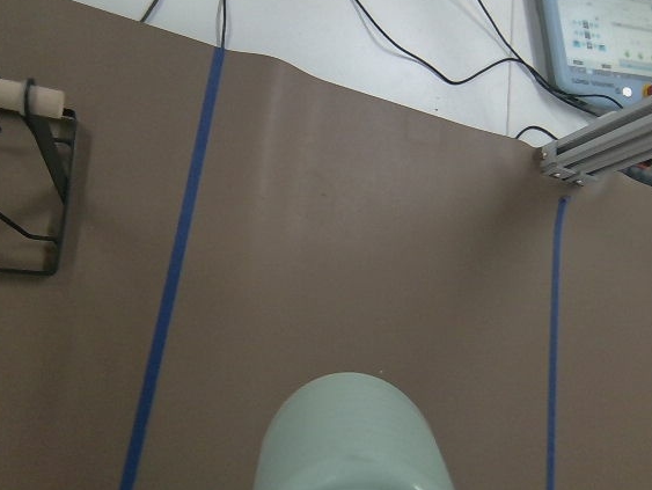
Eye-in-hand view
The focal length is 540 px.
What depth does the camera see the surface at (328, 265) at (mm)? approx. 492 mm
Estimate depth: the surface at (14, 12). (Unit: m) approx. 0.435 m
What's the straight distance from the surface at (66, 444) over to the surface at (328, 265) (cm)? approx. 25.2 cm
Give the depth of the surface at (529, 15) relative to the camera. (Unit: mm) approx. 801 mm
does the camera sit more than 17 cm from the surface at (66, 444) yes
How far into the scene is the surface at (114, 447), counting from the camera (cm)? approx. 40.1 cm
